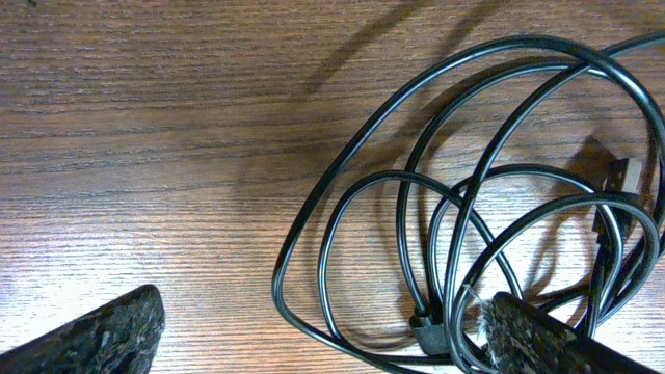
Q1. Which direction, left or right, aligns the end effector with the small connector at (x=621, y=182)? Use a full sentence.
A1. Measured against the claw, the small connector at (x=621, y=182) lies right.

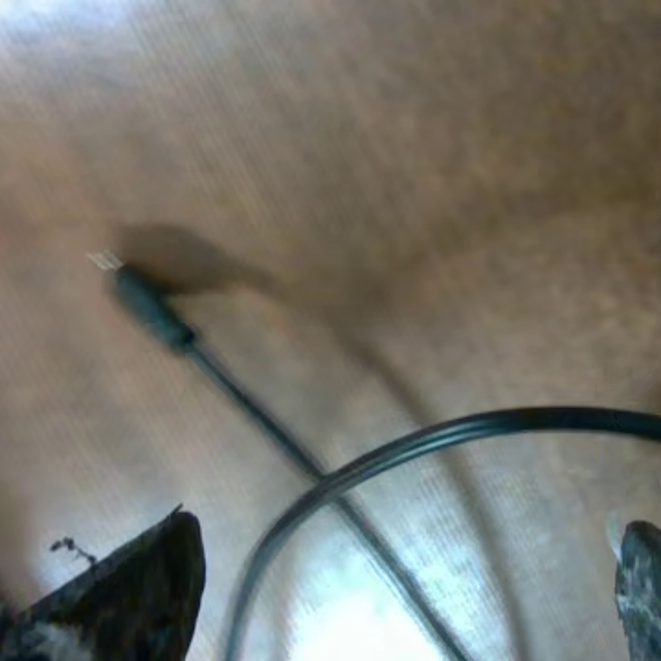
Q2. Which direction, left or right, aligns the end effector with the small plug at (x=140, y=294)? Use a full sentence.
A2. Measured against the claw, the small plug at (x=140, y=294) lies left.

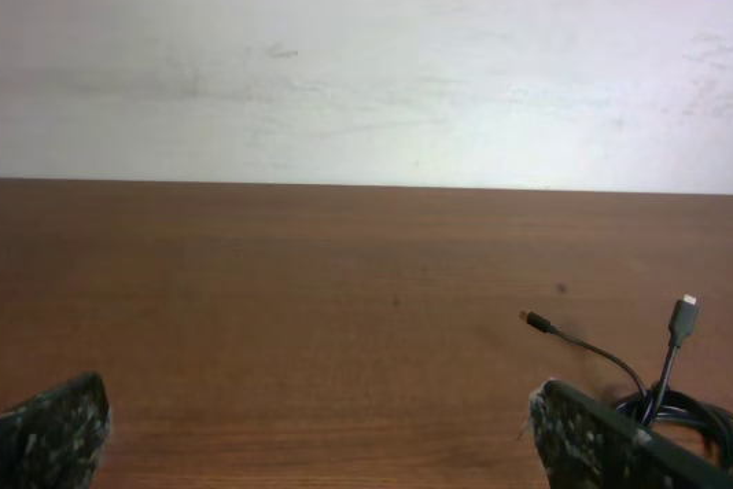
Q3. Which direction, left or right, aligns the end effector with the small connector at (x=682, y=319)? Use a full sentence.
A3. Measured against the claw, the small connector at (x=682, y=319) lies right.

